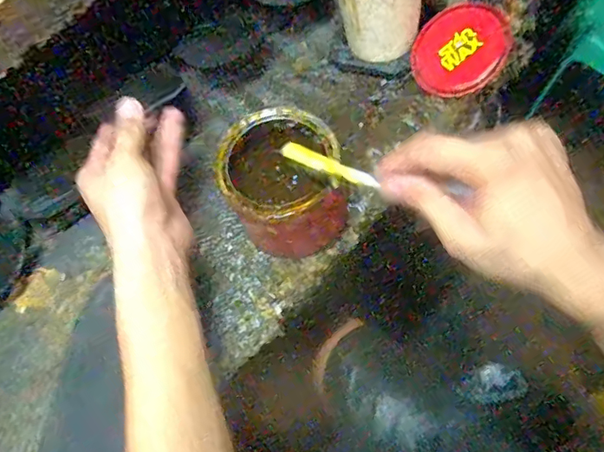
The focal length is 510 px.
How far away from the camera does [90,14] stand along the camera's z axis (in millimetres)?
538

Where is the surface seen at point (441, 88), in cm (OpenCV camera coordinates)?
(14.7, -13.9, 54.7)

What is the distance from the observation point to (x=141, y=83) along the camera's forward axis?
557mm

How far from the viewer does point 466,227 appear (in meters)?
0.303

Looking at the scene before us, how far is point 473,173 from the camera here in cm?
29.4

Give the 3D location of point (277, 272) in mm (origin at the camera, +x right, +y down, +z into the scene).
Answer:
(-22, 47, 492)

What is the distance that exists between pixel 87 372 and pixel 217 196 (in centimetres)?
21.3

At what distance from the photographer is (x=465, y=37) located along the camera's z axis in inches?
21.23

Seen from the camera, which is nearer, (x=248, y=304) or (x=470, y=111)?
(x=248, y=304)

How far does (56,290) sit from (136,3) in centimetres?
29.7

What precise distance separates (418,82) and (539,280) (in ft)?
1.041

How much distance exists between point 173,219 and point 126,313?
0.280 ft

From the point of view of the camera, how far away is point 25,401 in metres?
0.470

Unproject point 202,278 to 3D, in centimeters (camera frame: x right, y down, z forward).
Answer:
(-9.4, 5.3, 49.4)

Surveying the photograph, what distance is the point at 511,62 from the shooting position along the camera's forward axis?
0.579 meters

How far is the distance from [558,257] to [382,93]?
32.4 centimetres

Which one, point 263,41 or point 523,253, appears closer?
point 523,253

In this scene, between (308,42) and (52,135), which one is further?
(308,42)

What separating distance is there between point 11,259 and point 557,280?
0.487 m

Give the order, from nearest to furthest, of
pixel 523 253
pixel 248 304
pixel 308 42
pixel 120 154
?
pixel 523 253, pixel 120 154, pixel 248 304, pixel 308 42

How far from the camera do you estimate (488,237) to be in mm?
295

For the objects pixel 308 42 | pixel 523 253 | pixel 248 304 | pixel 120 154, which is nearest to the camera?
pixel 523 253

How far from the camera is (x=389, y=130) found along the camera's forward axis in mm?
548
